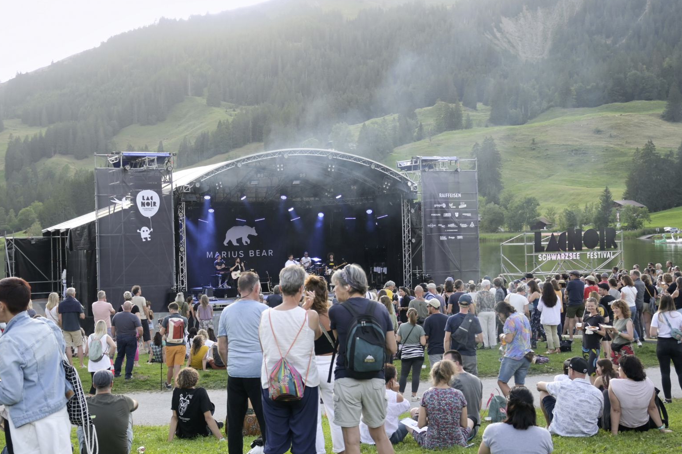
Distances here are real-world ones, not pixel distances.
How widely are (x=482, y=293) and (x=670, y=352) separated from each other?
4.82 meters

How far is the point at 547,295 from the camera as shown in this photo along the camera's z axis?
11.8 meters

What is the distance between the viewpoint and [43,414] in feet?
9.96

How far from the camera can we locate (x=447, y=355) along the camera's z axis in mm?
6473

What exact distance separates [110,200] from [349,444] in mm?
15949

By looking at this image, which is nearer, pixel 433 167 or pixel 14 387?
pixel 14 387

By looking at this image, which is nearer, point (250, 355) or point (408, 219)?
point (250, 355)

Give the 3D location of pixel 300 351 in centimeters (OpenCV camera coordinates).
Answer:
(-23, 69, 402)

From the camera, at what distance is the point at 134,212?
18.7 metres

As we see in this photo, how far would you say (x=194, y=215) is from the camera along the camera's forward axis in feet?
74.0

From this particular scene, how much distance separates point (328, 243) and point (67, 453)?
22399 millimetres

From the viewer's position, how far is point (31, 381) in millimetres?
3019

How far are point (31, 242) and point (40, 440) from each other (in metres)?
20.9

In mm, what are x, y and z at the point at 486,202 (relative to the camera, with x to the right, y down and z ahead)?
(15941, -2677, 79834)

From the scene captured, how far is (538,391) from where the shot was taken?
7.02 metres

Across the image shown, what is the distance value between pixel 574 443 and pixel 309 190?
17.6 meters

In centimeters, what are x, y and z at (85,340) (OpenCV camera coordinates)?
(-464, 206, 1287)

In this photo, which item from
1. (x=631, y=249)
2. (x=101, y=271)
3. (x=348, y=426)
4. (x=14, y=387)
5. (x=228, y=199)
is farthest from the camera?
(x=631, y=249)

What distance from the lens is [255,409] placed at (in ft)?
16.5

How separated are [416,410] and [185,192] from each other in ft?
46.6

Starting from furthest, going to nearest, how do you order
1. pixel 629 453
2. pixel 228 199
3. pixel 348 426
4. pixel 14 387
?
1. pixel 228 199
2. pixel 629 453
3. pixel 348 426
4. pixel 14 387

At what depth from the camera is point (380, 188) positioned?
22621 mm
